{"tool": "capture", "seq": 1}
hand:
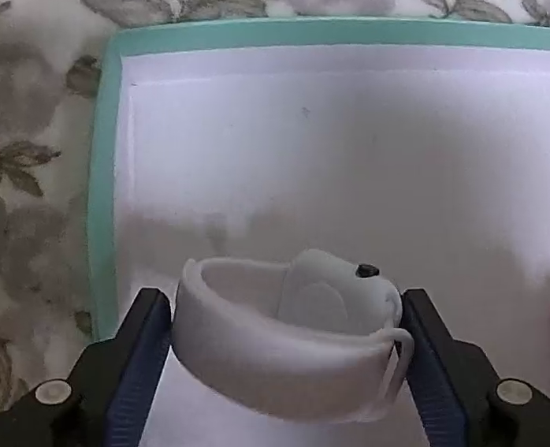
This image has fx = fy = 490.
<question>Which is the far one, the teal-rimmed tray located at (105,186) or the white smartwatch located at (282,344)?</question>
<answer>The farther one is the teal-rimmed tray.</answer>
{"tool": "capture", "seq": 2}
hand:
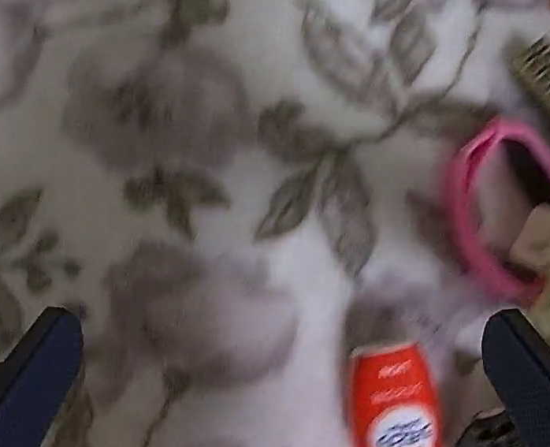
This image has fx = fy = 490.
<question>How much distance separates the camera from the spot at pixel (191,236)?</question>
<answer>I'd estimate 15.7 centimeters.</answer>
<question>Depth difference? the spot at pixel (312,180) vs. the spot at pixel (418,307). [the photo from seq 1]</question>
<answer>Around 6.1 centimeters, I think.</answer>
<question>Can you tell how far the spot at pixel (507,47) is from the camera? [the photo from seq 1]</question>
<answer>Maybe 17.8 centimeters.</answer>
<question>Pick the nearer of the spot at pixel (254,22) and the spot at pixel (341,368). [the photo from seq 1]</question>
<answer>the spot at pixel (341,368)</answer>
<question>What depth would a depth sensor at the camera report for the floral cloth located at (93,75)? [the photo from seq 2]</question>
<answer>About 16.9 centimeters from the camera.</answer>
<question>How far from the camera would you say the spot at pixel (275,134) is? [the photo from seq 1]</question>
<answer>Looks like 17.2 centimeters.</answer>
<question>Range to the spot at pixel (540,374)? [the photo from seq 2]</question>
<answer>Roughly 8.1 centimeters.</answer>
